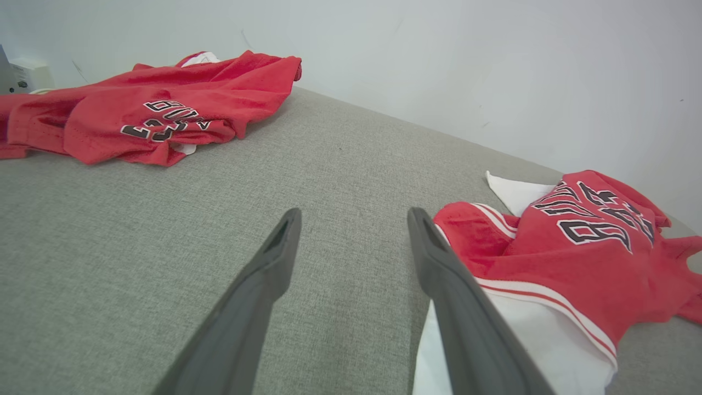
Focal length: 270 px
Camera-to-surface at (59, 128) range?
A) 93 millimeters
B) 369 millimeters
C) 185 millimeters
C
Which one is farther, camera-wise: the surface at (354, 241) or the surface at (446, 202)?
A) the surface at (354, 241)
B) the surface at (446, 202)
B
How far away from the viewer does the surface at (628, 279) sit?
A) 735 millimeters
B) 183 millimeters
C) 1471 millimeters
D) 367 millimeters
B
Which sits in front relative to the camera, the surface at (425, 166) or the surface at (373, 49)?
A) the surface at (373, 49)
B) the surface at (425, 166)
B
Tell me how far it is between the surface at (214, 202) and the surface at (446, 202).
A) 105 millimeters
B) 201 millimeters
B
